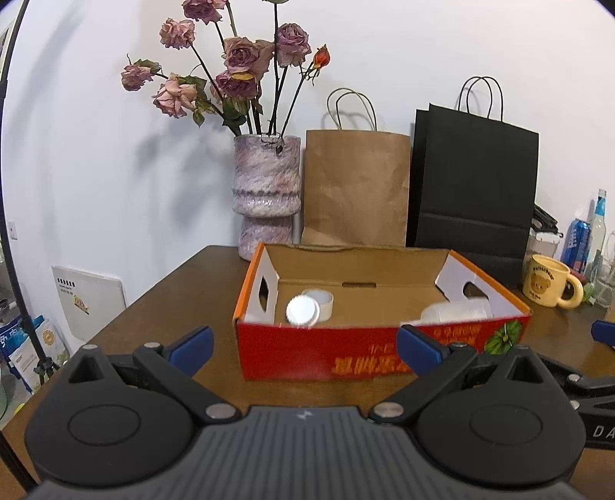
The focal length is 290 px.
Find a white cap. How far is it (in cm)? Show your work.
Position in the image: (302, 309)
Edges: (286, 310), (319, 311)
Span in pixels = sqrt((319 - 286)^2 + (311 - 310)^2) = 33 px
Actual span ≈ 4.1 cm
Distance from the camera = focal length * actual span / span in pixels = 290 * 4.1 / 33 = 36.0 cm
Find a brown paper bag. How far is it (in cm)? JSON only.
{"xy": [357, 172], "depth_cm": 51.7}
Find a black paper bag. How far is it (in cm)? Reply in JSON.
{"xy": [475, 167], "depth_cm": 43.6}
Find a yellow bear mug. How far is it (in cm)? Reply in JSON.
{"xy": [547, 275], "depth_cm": 39.5}
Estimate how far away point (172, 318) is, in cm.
34.5
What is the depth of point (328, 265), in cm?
46.1
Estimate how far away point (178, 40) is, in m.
0.364
